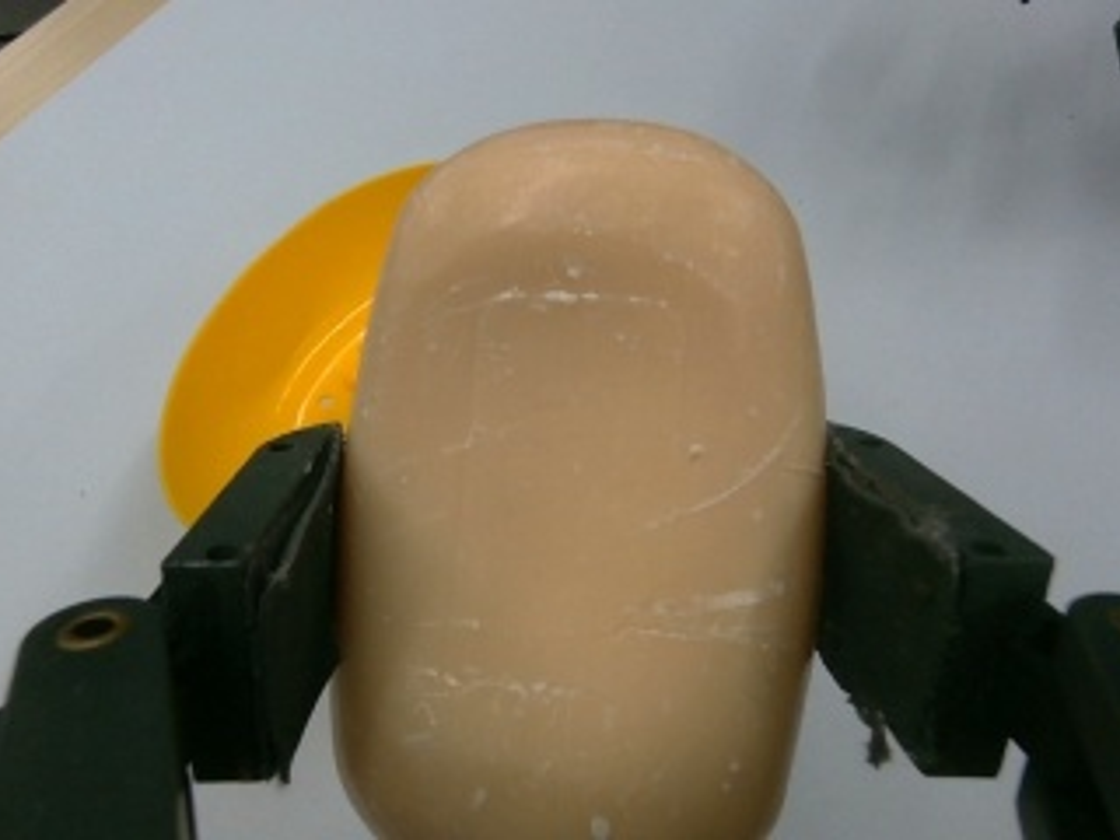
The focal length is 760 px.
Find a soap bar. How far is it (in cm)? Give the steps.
Location: (582, 463)
Endpoints: (348, 473), (820, 495)
Apparent span = √((820 - 348)² + (495 - 473)²) = 473 px
Actual span ≈ 5.4 cm
Distance = focal length · actual span / apparent span = 760 · 5.4 / 473 = 8.7 cm
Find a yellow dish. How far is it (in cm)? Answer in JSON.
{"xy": [271, 365], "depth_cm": 21.1}
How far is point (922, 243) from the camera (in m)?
0.281
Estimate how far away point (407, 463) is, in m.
0.083
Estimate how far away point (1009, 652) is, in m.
0.068
